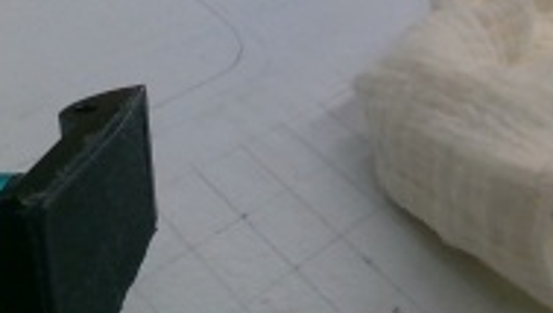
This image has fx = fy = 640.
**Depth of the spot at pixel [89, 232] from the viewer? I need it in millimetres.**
Maybe 80 mm.

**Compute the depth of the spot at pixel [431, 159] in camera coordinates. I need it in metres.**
Its depth is about 0.184 m.

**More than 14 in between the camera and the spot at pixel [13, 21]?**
no

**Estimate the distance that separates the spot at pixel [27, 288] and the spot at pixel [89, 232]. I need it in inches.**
I get 0.5 in.

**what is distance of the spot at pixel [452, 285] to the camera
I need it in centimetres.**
It's roughly 19.5 cm from the lens.

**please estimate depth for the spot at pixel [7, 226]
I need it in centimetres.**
Roughly 6.8 cm.

